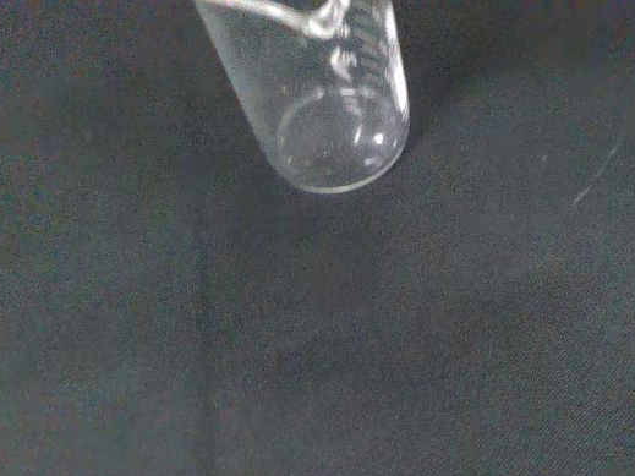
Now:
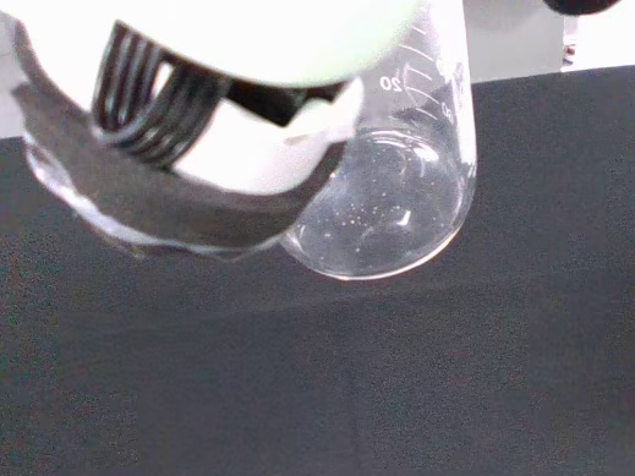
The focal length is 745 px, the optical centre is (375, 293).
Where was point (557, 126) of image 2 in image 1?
out of view
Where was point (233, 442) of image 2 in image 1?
[24, 38]
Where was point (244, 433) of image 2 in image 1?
[38, 26]
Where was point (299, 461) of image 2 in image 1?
[109, 50]
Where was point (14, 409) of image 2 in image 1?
out of view
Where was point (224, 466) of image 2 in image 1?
[12, 68]
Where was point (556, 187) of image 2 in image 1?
out of view
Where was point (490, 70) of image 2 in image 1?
out of view
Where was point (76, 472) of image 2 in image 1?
out of view
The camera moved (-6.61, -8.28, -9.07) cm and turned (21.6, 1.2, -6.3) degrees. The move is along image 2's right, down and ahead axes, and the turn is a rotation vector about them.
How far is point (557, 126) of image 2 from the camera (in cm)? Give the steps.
In image 1: out of view, so can't triangulate
Depth by eye ≈ 67.2 cm
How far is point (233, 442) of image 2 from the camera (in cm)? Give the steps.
In image 1: (24, 38)
Lens distortion: small
Corrected for the turn = (24, 38) rotated by (-21.6, -1.2, 6.3) degrees = (41, 291)
Parallax in x = 41 - 233 = -192 px
Pixels from centre = 41 - 375 = -334 px
Depth = (focal length × move right - pixels from centre × move ahead) / parallax = (745 × (-6.61) - (-334) × (-9.07)) / (-192) = (-4924.45 - 3029.38) / (-192) = -7953.83 / (-192) = 41.4 cm
